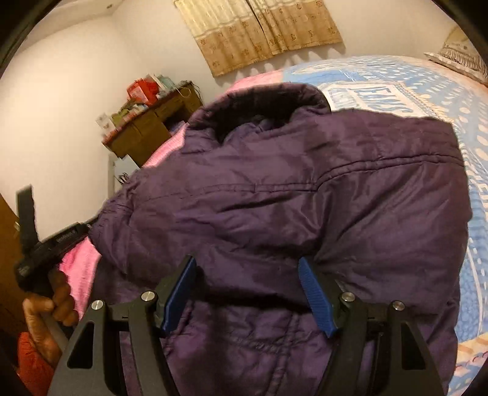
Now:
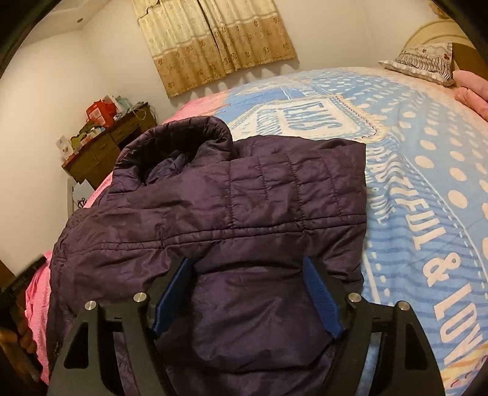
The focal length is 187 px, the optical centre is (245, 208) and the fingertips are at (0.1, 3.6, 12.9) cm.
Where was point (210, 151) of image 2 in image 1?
[310, 116]
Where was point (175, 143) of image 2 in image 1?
[258, 109]
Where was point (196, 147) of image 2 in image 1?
[288, 112]
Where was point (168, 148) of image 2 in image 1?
[248, 113]
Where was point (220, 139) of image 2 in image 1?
[320, 105]
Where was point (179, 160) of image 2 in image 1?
[265, 124]
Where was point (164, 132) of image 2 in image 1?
[246, 97]
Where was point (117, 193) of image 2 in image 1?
[192, 153]
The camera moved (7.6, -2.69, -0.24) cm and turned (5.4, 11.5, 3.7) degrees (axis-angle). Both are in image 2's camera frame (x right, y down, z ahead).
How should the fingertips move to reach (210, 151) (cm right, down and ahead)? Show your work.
In image 1: (310, 116)
Lens distortion: too large to triangulate
Estimated depth ≈ 22.2 cm
Right of the camera ≈ -4.2 cm
Down from the camera ≈ -7.1 cm
From the fingertips = (right, down, depth) − fingertips = (-4.2, -7.1, 22.2) − (0.1, 3.6, 12.9) = (-4.3, -10.7, 9.3) cm
Is that point where the fingertips would close? no
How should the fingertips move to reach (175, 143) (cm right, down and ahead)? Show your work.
In image 1: (258, 109)
Lens distortion: too large to triangulate
Estimated depth ≈ 29.2 cm
Right of the camera ≈ -11.9 cm
Down from the camera ≈ -11.2 cm
From the fingertips = (right, down, depth) − fingertips = (-11.9, -11.2, 29.2) − (0.1, 3.6, 12.9) = (-12.0, -14.8, 16.3) cm
Is that point where the fingertips would close? no
